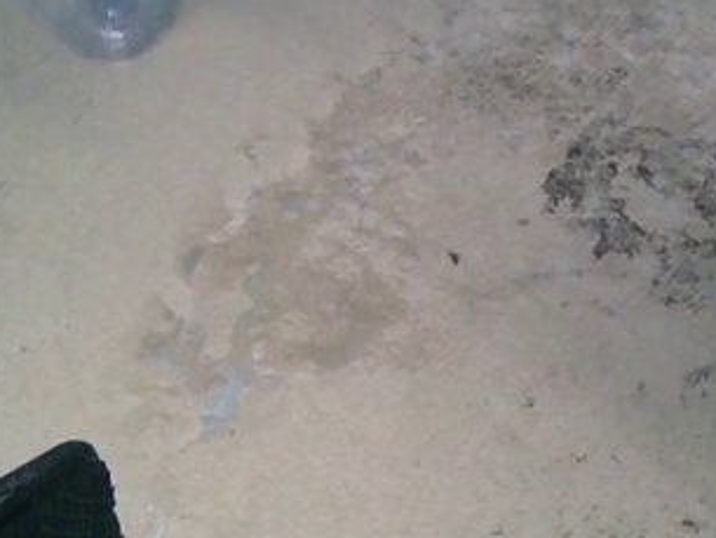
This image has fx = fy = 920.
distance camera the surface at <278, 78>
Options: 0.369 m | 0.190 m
0.369 m
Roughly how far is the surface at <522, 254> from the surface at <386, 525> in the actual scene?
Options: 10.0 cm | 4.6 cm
10.0 cm
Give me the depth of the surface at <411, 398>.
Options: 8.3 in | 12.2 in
12.2 in
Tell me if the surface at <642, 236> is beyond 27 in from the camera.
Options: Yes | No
No
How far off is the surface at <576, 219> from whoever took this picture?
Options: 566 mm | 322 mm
322 mm
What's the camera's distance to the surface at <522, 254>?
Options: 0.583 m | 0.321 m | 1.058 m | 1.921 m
0.321 m
